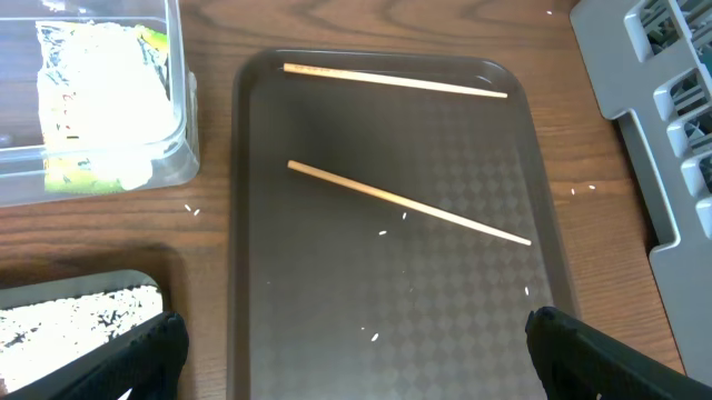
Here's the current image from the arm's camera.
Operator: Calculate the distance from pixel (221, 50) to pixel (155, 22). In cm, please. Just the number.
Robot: 10
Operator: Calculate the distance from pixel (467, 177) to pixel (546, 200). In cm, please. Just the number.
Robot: 9
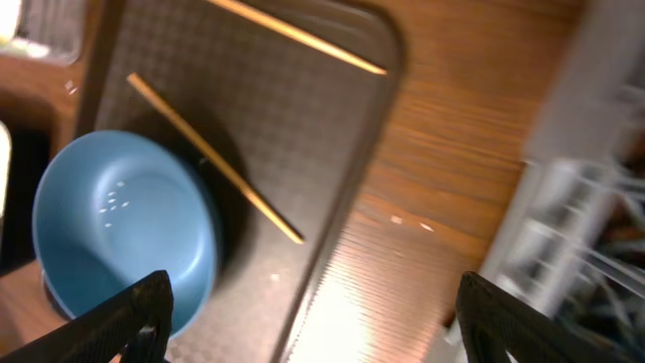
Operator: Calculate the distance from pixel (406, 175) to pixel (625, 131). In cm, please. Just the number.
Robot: 15
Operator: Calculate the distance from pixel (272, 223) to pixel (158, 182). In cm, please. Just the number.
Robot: 13
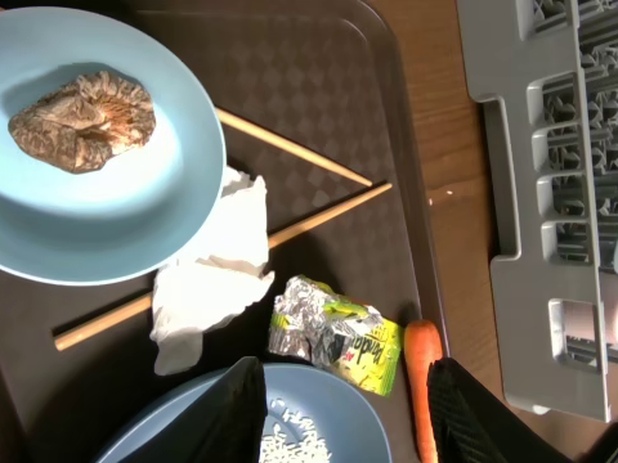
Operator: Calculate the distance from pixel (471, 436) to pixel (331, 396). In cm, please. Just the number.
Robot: 22
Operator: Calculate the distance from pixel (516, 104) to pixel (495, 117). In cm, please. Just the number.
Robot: 3
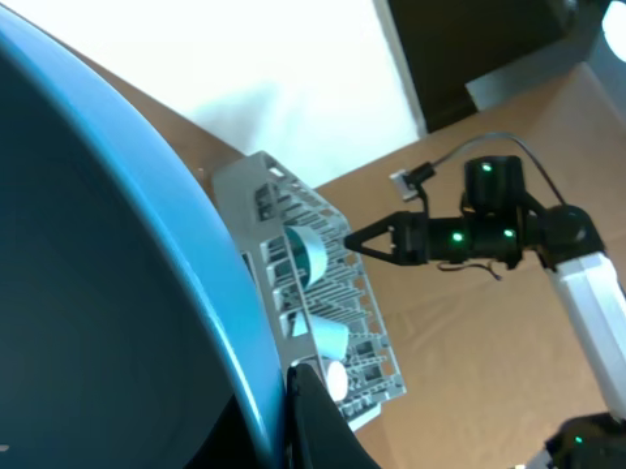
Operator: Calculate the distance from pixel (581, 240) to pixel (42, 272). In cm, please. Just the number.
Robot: 54
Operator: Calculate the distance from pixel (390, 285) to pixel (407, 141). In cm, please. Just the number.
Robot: 40
